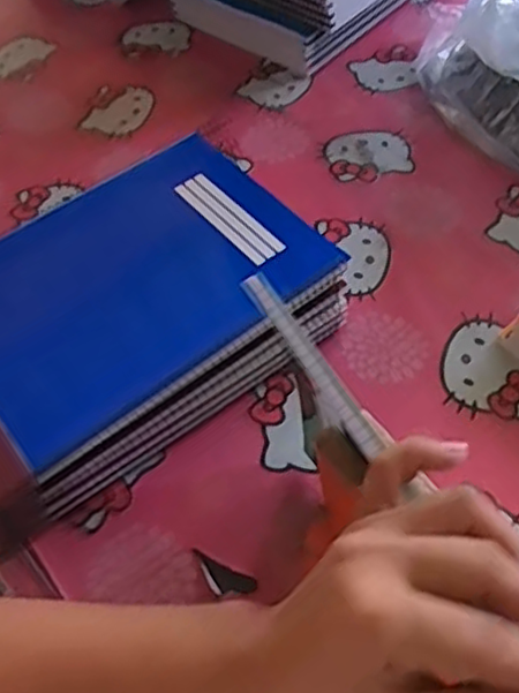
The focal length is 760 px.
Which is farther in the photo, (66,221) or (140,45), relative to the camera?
(140,45)

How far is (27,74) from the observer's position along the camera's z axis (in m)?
0.857

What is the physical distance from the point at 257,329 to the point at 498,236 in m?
0.249

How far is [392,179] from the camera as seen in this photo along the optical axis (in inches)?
27.33

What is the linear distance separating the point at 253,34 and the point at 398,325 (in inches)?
17.12

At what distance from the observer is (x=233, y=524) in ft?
1.739

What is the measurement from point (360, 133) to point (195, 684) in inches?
22.00

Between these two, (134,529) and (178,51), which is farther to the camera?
(178,51)

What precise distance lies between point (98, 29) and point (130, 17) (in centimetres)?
5.5

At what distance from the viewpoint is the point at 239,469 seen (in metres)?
0.545

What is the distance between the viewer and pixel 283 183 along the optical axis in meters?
0.705

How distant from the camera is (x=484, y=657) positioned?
0.251 m

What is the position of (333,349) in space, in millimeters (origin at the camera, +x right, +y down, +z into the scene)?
(58, 2, 591)

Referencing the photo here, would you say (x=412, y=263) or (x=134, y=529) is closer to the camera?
(x=134, y=529)

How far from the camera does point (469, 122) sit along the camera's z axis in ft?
2.277

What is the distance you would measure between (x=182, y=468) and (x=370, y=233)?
258 millimetres

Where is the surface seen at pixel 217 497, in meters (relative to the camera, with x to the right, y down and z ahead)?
(-0.027, 0.100, 0.537)

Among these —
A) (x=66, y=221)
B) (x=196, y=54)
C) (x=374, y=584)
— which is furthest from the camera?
(x=196, y=54)

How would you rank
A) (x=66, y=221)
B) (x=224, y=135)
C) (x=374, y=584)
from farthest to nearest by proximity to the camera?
(x=224, y=135) → (x=66, y=221) → (x=374, y=584)

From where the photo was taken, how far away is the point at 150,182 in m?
0.611

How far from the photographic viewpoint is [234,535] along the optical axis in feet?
1.729

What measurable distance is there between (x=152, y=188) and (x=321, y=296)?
16.7 centimetres

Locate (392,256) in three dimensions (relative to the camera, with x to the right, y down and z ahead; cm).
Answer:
(11.4, -7.7, 63.8)
